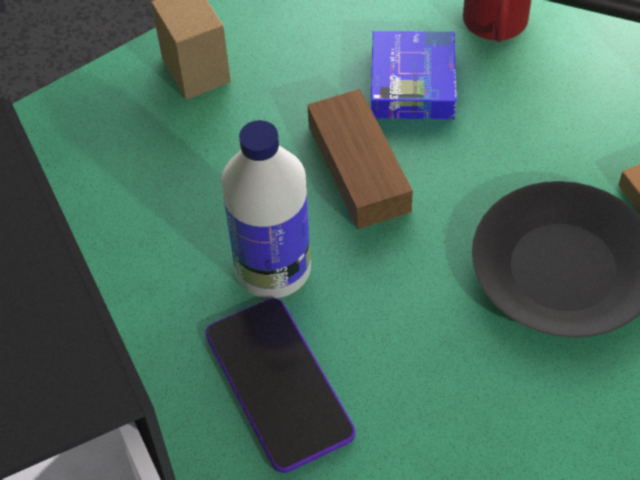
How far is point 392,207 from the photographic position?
44.04 inches

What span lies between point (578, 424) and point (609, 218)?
20.1cm

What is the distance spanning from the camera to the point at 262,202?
0.98 meters

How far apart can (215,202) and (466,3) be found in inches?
12.90

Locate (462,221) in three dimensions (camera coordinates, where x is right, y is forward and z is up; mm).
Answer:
(129, 1128, 17)

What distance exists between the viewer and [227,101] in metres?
1.22

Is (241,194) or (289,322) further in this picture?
(289,322)

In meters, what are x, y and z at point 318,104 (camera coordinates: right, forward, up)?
(-0.001, 1.168, 0.127)

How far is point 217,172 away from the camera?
116.8cm

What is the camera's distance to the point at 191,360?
105.5 centimetres

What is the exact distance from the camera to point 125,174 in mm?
1170

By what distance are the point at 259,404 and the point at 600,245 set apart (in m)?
0.34

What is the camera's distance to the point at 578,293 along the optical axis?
1077 millimetres

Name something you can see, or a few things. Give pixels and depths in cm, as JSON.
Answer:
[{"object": "phone", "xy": [280, 385], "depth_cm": 103.0}]

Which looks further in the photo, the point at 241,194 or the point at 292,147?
the point at 292,147

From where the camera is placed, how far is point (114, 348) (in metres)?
0.61

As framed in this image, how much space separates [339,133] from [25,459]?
2.042 ft

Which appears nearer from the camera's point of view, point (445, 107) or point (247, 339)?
point (247, 339)
